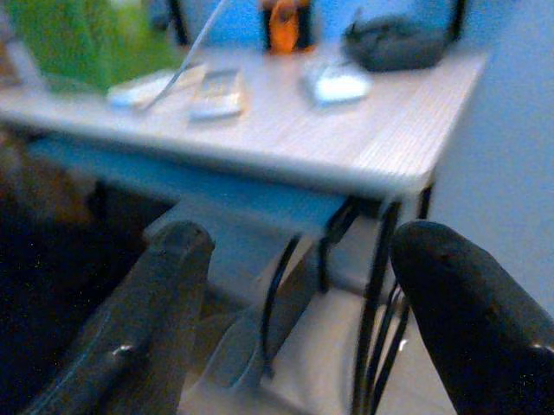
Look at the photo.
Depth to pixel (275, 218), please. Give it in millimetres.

Pixel (275, 218) appears at a camera distance of 306 mm.

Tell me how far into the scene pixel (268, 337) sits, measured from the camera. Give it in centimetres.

From the viewpoint of this photo, pixel (268, 337) is 72.2 cm away.

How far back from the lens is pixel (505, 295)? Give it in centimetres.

Pixel (505, 295) appears at a camera distance of 6.3 cm.

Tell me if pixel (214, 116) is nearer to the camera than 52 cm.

yes

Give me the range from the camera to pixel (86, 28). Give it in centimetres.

In this image, the depth of pixel (86, 28) is roughly 41.7 cm.

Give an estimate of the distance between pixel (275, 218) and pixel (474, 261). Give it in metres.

Taking depth into account, pixel (275, 218) and pixel (474, 261) are 0.237 m apart.

